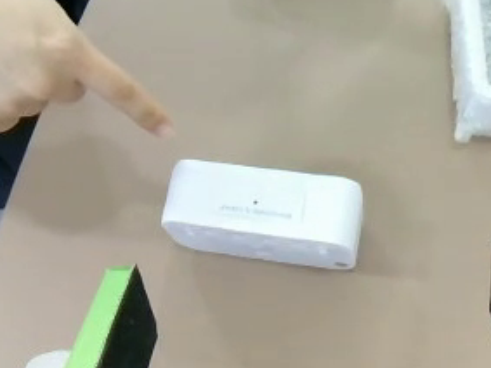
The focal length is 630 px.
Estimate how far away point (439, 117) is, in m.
0.522
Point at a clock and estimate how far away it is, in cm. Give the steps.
Position in the image: (264, 212)
Edges: (165, 202), (361, 226)
Size in pixels = sqrt((361 - 165)^2 + (226 - 202)^2) = 197 px
Physical size: about 13.4 cm
Depth = focal length * physical size / size in pixels = 630 * 13.4 / 197 = 42.9 cm
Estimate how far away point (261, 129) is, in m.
0.528
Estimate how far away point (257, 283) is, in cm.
45.5
